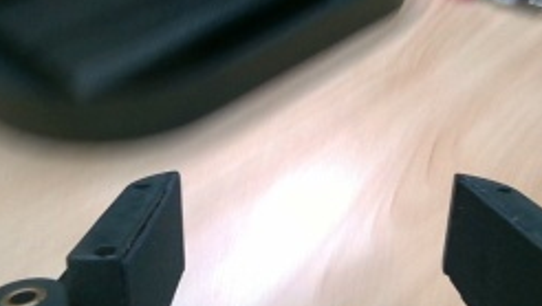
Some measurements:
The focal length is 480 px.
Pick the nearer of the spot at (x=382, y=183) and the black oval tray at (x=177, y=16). spot at (x=382, y=183)
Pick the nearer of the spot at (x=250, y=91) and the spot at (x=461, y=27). spot at (x=250, y=91)
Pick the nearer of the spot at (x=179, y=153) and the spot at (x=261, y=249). spot at (x=261, y=249)
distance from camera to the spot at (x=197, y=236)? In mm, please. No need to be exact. 181
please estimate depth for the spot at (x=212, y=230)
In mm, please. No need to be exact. 184
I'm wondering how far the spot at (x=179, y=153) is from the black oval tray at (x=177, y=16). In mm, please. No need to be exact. 86
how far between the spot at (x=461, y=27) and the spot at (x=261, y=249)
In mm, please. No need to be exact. 213
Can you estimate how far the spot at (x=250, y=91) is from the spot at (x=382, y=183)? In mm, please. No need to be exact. 80
